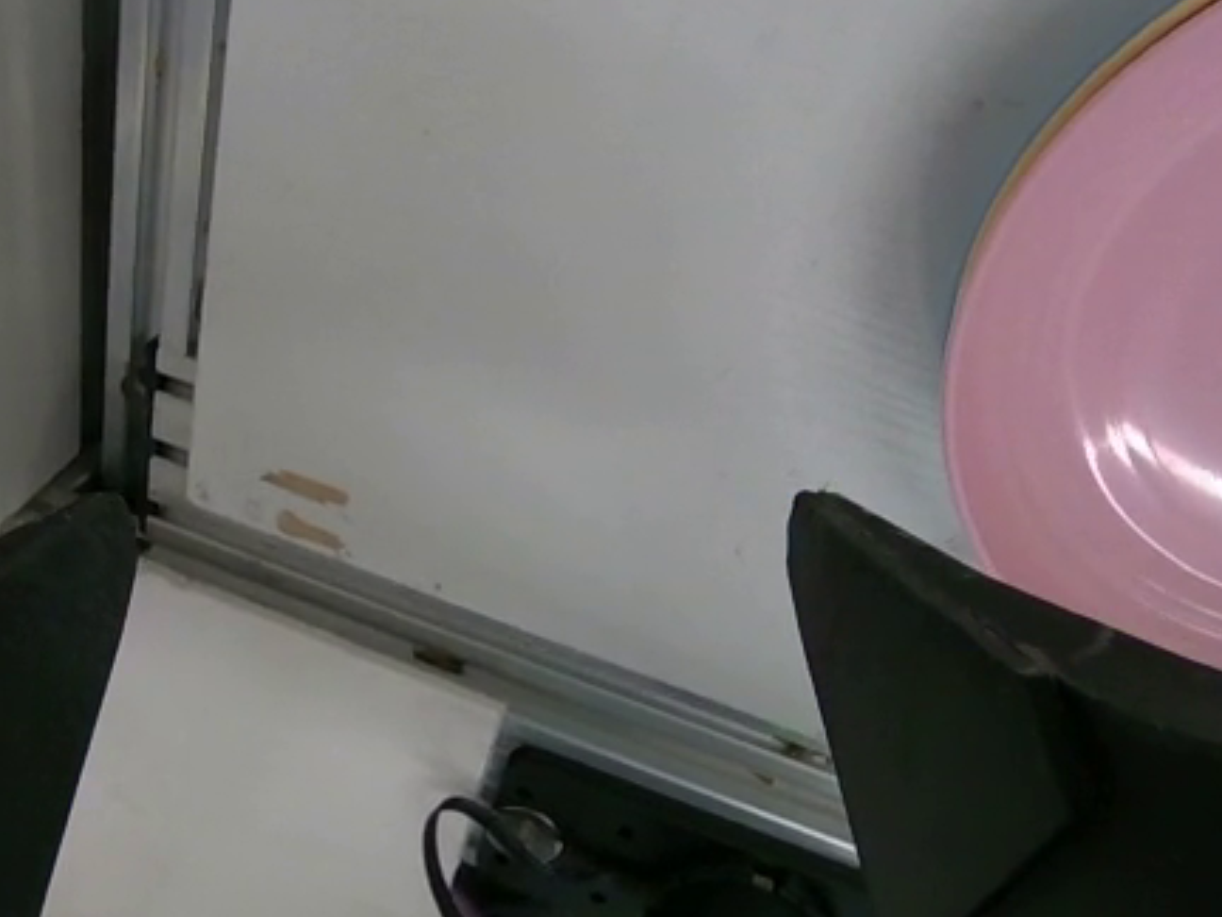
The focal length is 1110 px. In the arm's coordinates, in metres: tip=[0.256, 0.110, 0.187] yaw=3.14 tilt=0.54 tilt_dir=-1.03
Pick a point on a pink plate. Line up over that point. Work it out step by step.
Pink plate: pixel (1169, 366)
Going straight down, the gripper lands at: (659, 195)
Gap right in the image ~ 0.128 m
Gap up in the image ~ -0.029 m
Image right, in the arm's axes = (cos(yaw), sin(yaw)) = (cos(3.14), sin(3.14)) = (-1.000, 0.002)
Image up, in the arm's axes = (-sin(yaw), cos(yaw)) = (-0.002, -1.000)
Move = gap right * image right + gap up * image up = 0.128 * (-1.000, 0.002) + (-0.029) * (-0.002, -1.000) = (-0.128, 0.029) m
Target = tip + move = (0.256, 0.110) + (-0.128, 0.029) = (0.128, 0.139) m
Distance to move = sqrt((-0.128)**2 + 0.029**2) = 0.131 m
Lined up to begin with (within 0.02 m)? 0.131 >= 0.02, so no
